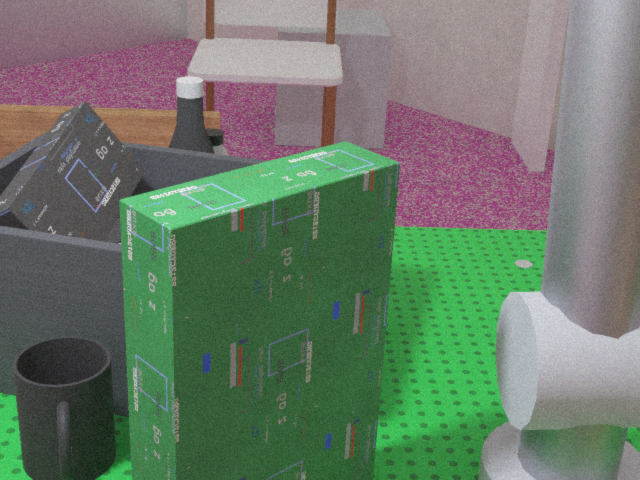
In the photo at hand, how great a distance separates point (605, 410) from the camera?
0.725 metres

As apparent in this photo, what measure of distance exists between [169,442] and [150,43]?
442.6 centimetres

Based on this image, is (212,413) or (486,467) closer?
(212,413)

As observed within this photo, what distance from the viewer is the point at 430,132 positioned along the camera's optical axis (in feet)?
12.357

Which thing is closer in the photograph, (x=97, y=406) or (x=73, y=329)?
(x=97, y=406)

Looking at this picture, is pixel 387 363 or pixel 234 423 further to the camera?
pixel 387 363

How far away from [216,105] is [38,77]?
0.858 metres

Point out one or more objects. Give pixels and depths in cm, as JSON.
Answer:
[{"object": "box", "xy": [72, 180], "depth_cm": 94.0}]

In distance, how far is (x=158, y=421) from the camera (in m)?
0.633

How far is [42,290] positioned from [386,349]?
365 millimetres

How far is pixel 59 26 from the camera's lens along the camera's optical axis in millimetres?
4447

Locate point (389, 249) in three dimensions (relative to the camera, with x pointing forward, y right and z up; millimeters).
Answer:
(706, 51, -7)

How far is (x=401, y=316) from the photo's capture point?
109.2 cm

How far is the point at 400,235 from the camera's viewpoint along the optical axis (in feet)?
4.246

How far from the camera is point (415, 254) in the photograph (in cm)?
124.2

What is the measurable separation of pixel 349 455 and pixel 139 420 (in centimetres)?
18.7

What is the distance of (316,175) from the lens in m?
0.649

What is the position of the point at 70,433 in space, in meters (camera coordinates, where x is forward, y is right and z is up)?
(0.748, -0.193, -0.150)
